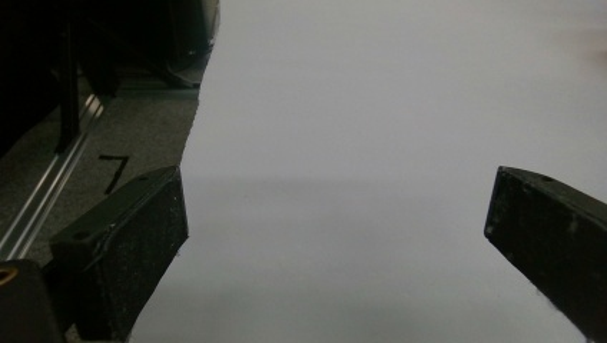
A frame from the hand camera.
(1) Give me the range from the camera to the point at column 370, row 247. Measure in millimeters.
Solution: 163 millimeters.
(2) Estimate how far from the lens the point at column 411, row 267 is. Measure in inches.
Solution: 6 inches.
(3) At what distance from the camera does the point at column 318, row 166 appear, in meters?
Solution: 0.20 meters.
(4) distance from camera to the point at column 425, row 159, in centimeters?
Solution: 21 centimeters.
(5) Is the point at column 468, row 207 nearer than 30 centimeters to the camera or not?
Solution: Yep.
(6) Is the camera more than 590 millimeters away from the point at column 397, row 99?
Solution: Nope.
